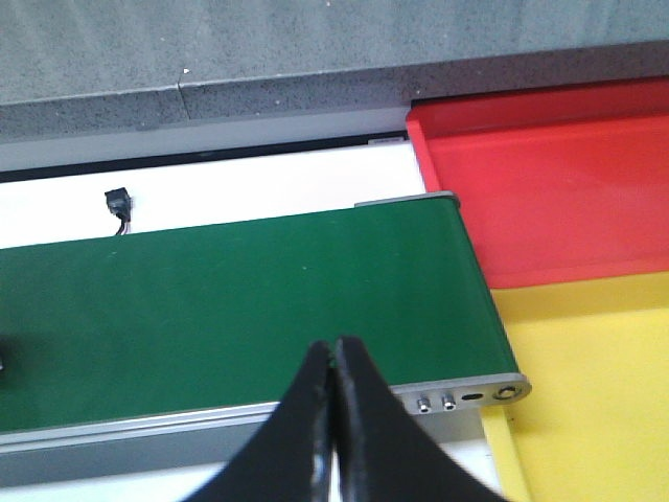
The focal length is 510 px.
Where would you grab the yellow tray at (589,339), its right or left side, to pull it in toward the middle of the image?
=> left
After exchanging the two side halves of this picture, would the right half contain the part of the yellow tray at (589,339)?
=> no
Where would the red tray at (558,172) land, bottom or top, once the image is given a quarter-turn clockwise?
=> bottom
